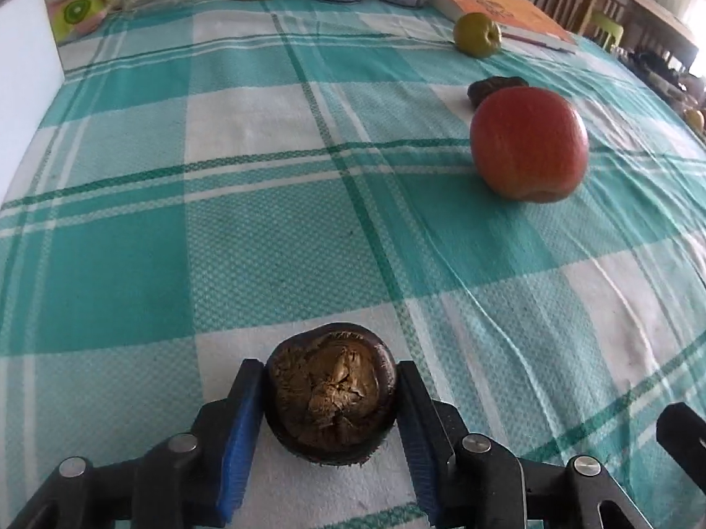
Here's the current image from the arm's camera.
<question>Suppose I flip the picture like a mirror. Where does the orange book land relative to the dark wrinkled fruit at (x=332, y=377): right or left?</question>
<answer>left</answer>
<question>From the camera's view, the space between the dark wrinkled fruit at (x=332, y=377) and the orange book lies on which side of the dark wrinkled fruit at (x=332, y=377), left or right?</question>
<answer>right</answer>
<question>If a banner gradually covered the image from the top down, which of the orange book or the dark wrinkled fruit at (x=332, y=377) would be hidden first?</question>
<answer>the orange book</answer>
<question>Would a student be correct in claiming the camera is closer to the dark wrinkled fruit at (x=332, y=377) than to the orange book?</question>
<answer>yes</answer>
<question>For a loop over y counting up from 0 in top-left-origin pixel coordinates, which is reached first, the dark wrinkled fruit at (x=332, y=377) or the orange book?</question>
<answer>the orange book</answer>
